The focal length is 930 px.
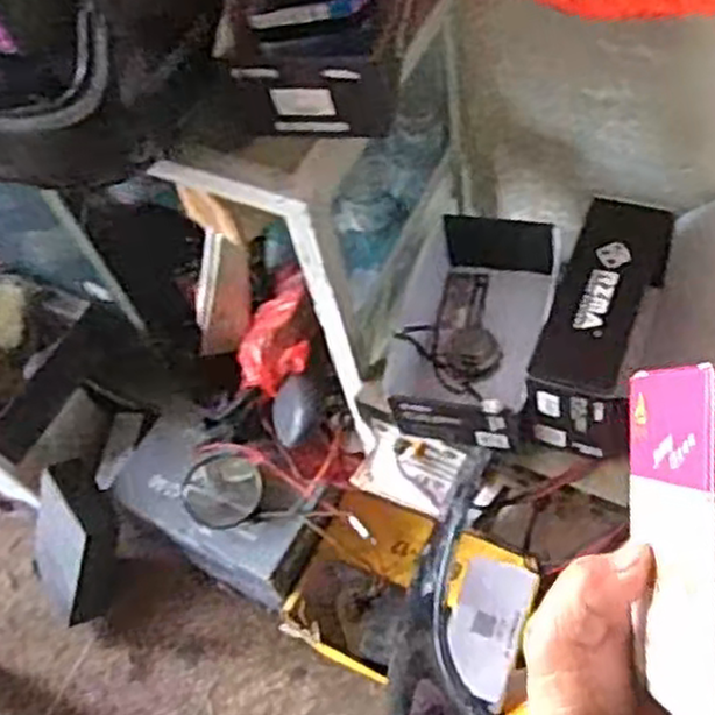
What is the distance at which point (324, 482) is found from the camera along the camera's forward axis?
4.438 ft

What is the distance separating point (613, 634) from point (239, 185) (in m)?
0.64

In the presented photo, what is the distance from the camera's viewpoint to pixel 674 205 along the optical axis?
1.13 m

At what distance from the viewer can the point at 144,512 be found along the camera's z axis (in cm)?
139.2

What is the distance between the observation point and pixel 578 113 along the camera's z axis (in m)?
1.10

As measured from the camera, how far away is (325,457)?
1.35m

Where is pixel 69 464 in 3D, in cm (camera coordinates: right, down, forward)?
(-41.4, 15.9, 143.3)

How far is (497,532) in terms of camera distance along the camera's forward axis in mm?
1134

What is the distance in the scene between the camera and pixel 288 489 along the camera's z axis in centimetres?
134.4

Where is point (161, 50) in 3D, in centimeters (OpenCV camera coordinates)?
(-16.4, -26.4, 83.7)

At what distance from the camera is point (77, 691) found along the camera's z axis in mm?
1463

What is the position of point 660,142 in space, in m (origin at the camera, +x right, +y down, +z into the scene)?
(0.357, -0.250, 1.050)

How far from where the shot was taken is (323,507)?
1348mm
